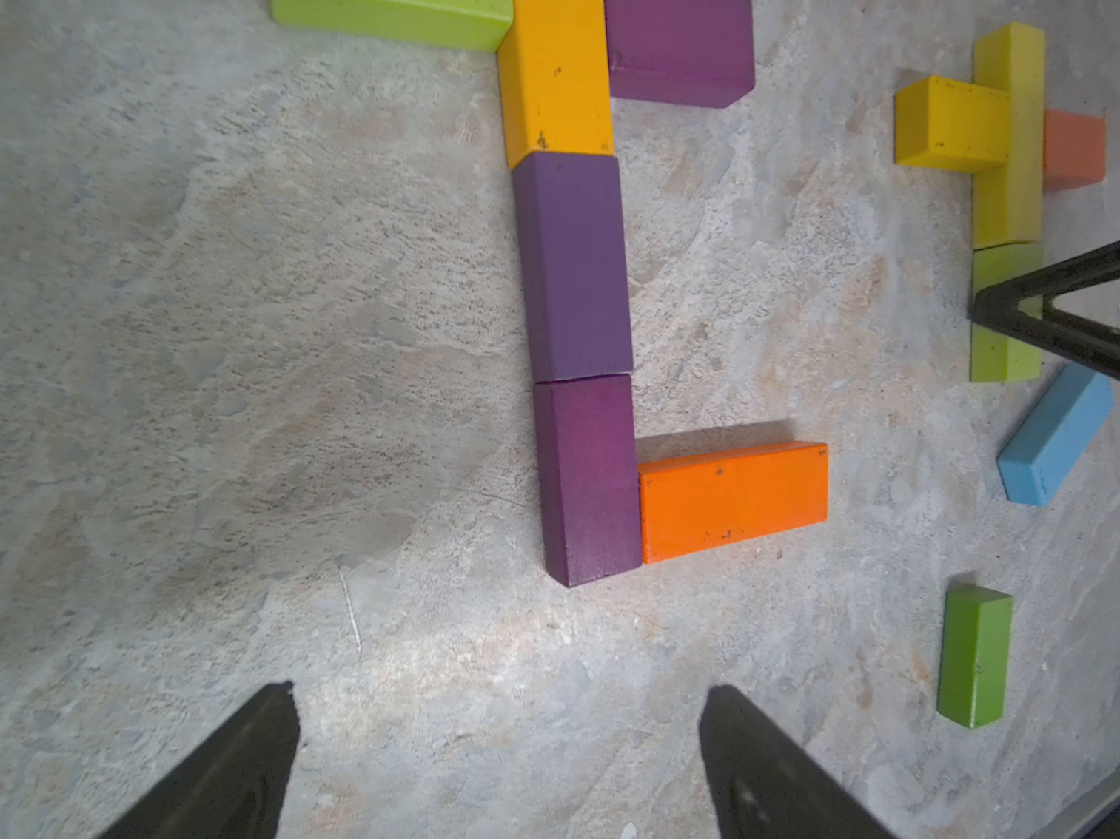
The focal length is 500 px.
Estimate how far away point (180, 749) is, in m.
0.123
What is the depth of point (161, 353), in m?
0.117
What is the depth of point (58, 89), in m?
0.107
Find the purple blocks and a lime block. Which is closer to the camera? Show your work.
Purple blocks: at (573, 263), depth ~ 14.1 cm
Lime block: at (1002, 266), depth ~ 23.0 cm
Comparison: 14.1 < 23.0
Closer to the camera: purple blocks
